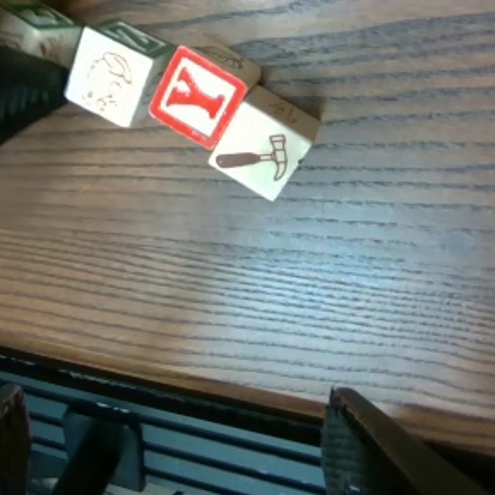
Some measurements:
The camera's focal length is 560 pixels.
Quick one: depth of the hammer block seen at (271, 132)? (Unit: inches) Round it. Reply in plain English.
From the viewpoint of this photo, the hammer block seen at (271, 132) is 8 in away.

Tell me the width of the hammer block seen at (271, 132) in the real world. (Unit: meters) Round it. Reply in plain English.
The hammer block seen at (271, 132) is roughly 0.03 m across.

